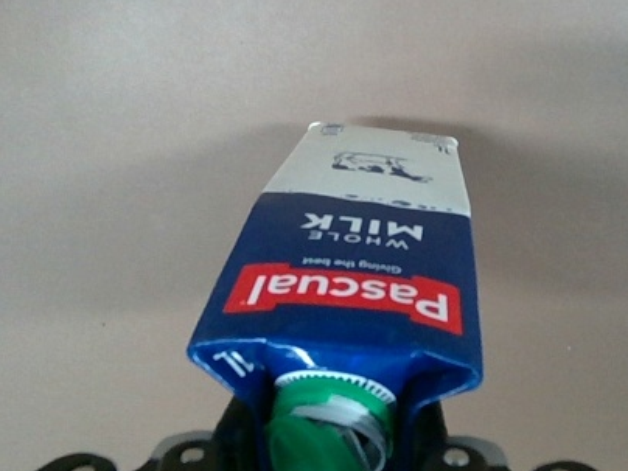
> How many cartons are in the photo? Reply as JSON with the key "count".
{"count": 1}
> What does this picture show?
A blue and white Pascual whole milk carton with a green cap appears upside down in the view, with black gripper parts at the bottom edge against a plain beige surface.
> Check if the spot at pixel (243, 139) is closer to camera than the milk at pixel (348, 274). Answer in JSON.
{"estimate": false}
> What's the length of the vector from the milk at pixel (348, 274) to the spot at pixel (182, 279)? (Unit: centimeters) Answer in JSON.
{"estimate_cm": 26.8}
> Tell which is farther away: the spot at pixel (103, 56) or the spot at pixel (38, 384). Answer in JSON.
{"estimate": "spot at pixel (38, 384)"}
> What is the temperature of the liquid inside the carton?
Can't tell from the photo.
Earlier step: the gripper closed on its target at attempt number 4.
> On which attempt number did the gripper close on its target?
The gripper closed on its target at attempt number 4.
